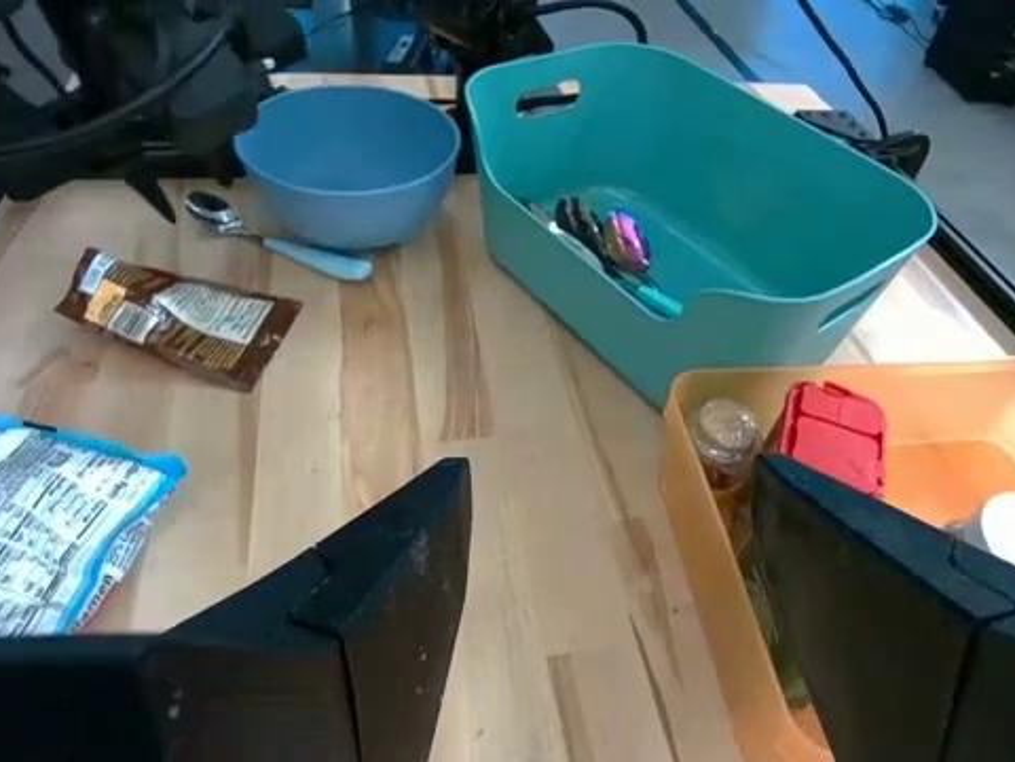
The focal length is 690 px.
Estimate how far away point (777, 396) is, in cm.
36.5
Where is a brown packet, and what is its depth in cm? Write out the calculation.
Position in the image: (210, 327)
Edge pixels: (73, 281), (276, 348)
Span in pixels = sqrt((276 - 73)**2 + (348 - 281)**2) = 214 px
Actual span ~ 11.9 cm
Depth = focal length * actual span / span in pixels = 690 * 11.9 / 214 = 38.4 cm
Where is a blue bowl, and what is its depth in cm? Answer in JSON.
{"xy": [345, 149], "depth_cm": 52.0}
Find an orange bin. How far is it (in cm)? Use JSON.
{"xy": [1009, 424], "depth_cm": 42.5}
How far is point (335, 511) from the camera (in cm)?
35.0
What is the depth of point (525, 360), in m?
0.440
